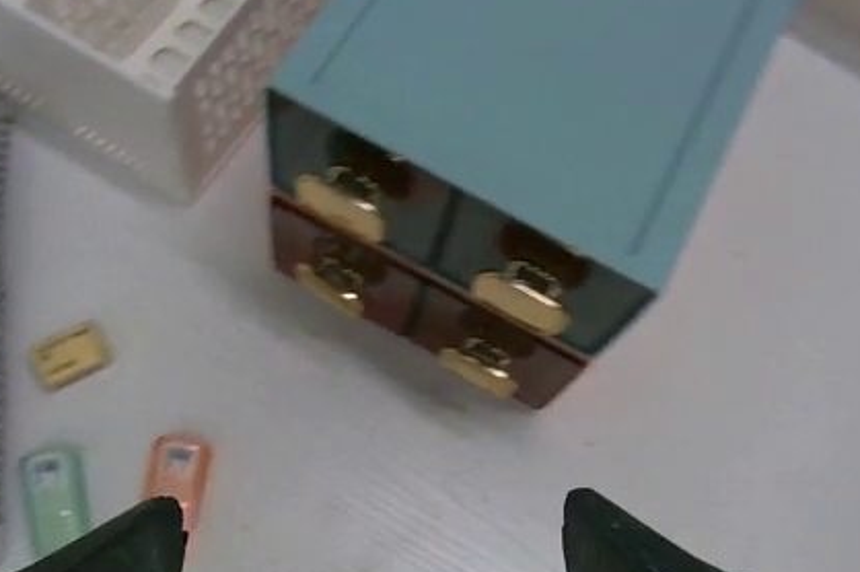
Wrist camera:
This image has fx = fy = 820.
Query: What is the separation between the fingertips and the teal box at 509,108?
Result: 20.8 centimetres
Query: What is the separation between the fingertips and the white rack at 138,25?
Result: 41.4 centimetres
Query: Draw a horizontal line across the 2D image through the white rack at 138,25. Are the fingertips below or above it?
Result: below
